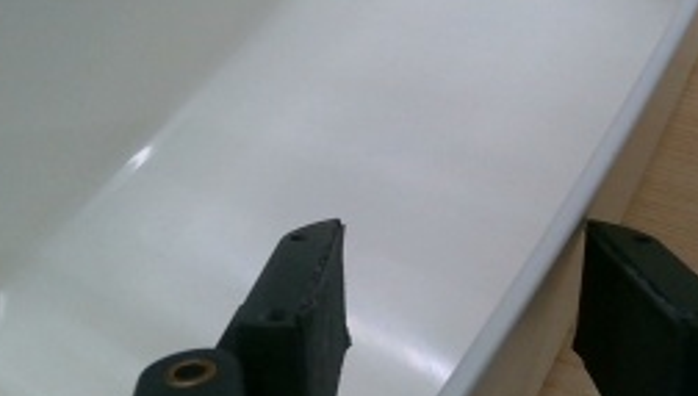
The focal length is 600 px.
- From where this photo was taken, how far away is the point at (674,308)?
- approximately 69 mm
- Compute the depth of the point at (84,300) in camera coordinates.
- approximately 213 mm
- How far does the camera sit from the point at (436,92)?
- approximately 231 mm
- I'd like to know the distance between the point at (674,148) and the point at (139,286).
- approximately 183 mm
- What distance separates the point at (436,92) from the point at (455,145)?
- approximately 29 mm
